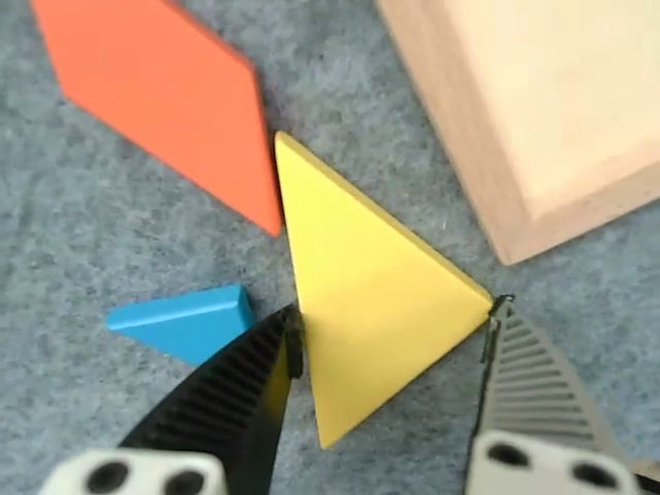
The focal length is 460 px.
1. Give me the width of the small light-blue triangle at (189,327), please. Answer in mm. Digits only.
17
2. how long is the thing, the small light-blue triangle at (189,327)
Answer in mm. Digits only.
29
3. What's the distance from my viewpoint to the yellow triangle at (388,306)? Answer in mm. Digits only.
114
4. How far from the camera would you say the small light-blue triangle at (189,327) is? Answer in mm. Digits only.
113
